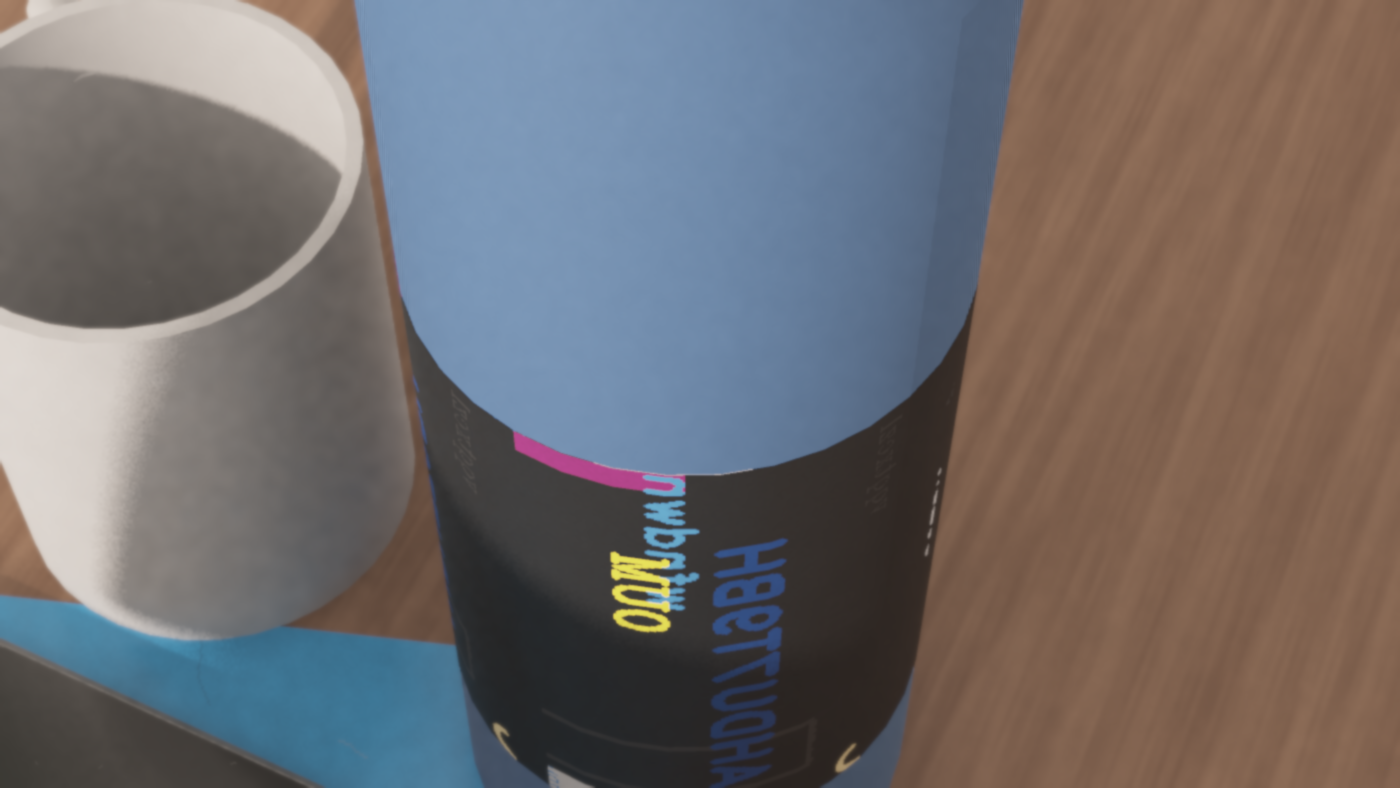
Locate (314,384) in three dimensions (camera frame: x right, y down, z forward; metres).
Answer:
(-0.071, -0.002, 0.451)

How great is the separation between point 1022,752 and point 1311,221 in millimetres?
157

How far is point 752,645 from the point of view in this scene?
38.4 centimetres

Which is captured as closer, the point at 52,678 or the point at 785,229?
the point at 785,229

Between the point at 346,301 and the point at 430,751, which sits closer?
the point at 346,301

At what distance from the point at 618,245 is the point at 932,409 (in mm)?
79

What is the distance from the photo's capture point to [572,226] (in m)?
0.299

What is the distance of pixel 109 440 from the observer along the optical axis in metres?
0.441

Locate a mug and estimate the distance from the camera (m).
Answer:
(228,403), 0.438 m

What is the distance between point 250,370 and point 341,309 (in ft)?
0.072

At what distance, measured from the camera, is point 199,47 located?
47.1 centimetres

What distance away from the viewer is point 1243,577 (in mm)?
512

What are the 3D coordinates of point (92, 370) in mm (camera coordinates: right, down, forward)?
(-105, -4, 422)

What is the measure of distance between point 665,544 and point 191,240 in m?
0.202

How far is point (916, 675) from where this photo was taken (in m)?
0.498

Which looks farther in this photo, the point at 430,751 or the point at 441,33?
the point at 430,751

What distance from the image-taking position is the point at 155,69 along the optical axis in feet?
1.564

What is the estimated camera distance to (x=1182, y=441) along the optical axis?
1.743 feet
